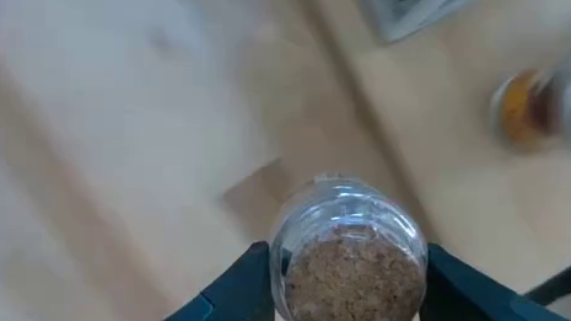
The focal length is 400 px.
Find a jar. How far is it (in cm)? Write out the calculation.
Location: (348, 244)
Edges: (271, 259), (425, 267)
Apparent size = sqrt((425 - 271)^2 + (267 - 259)^2) = 154 px
Real size ≈ 3.4 cm
Distance from the camera = focal length * real size / apparent size = 400 * 3.4 / 154 = 8.8 cm
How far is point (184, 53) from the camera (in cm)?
22.2
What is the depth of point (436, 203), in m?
0.20
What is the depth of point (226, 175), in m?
0.23
